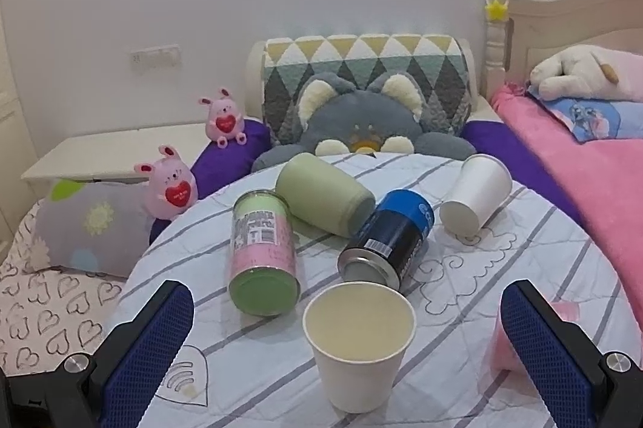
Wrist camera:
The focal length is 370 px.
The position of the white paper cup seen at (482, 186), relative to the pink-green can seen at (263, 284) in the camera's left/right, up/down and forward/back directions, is 23.3 centimetres to the right, 8.4 centimetres up and 10.4 centimetres forward.
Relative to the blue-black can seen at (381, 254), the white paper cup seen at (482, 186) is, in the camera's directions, 12.9 centimetres to the right, 5.8 centimetres up and 9.1 centimetres forward.
